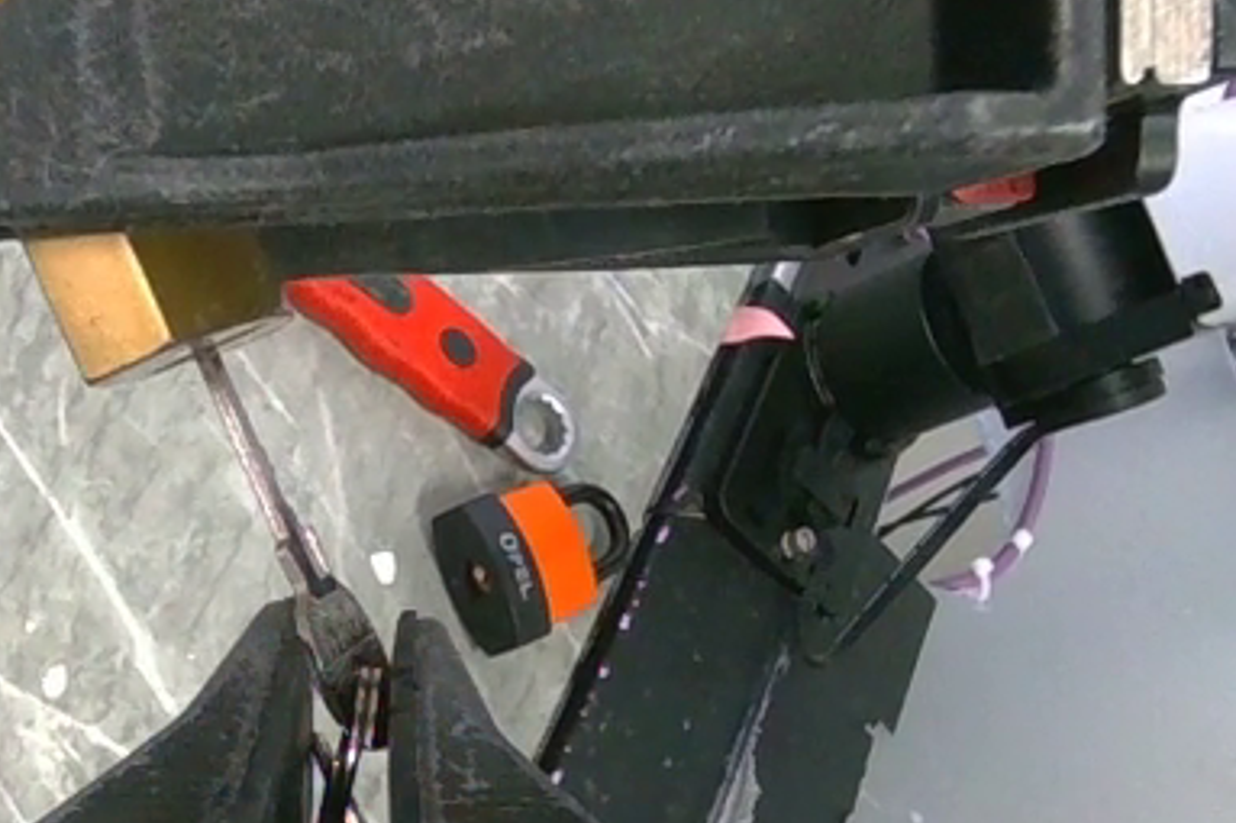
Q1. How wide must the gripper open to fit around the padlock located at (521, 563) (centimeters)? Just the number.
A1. 4.3

